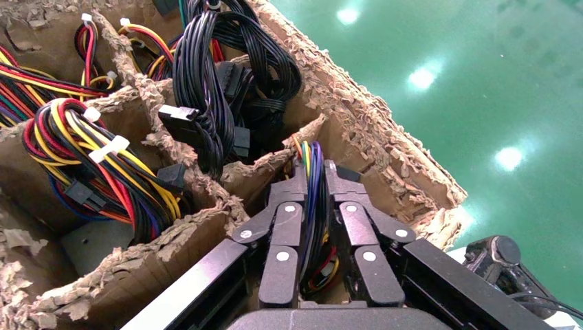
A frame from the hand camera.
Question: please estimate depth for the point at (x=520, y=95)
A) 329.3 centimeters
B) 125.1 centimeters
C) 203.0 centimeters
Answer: C

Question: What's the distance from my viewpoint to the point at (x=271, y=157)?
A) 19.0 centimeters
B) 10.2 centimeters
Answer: A

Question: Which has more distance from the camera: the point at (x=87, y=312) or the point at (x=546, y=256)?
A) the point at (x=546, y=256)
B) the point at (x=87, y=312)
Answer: A

